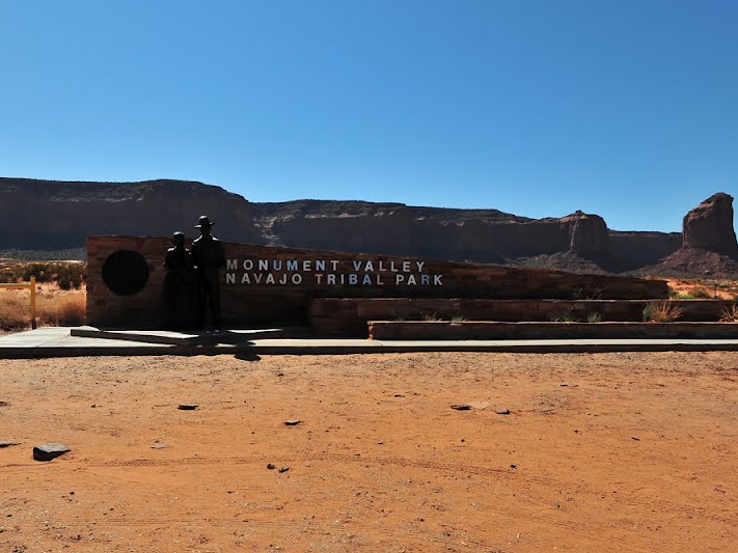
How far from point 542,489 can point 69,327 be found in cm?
1182

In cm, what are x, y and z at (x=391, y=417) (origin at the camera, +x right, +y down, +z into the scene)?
(22, 141, 634)

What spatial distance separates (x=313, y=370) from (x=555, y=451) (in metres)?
4.02

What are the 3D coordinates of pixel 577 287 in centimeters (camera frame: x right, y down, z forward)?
(480, 27, 1478)

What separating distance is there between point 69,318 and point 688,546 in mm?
14078

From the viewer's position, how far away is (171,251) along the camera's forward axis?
37.8ft

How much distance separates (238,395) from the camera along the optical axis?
23.6 feet

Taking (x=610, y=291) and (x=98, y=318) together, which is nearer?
(x=98, y=318)

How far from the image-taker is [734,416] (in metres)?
6.78

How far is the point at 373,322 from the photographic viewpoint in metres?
11.7

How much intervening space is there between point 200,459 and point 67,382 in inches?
148

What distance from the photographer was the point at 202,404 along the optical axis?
22.3ft

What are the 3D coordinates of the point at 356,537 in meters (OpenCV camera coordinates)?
(-0.08, 1.52, 3.68)

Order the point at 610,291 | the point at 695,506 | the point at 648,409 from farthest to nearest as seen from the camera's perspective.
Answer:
the point at 610,291 → the point at 648,409 → the point at 695,506

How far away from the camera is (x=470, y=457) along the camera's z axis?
5.22 metres

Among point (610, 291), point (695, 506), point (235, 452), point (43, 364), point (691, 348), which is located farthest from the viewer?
point (610, 291)

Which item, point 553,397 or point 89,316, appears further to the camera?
point 89,316

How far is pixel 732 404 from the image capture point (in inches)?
289

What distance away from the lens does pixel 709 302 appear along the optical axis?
14.0 m

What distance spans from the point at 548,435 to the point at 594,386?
2.49 meters

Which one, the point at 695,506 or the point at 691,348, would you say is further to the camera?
the point at 691,348

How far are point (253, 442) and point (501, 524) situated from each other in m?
2.35

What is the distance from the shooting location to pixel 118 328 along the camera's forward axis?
40.5ft
